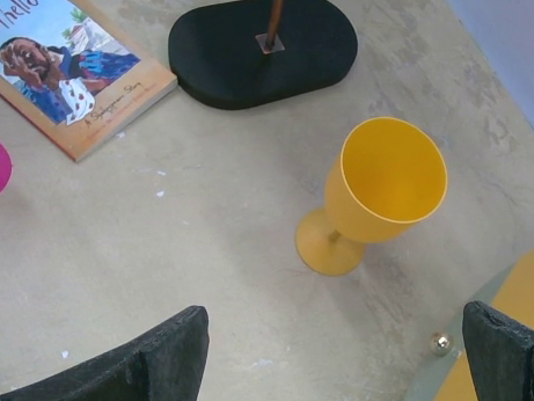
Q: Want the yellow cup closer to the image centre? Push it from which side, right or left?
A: right
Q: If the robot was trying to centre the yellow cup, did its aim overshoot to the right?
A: no
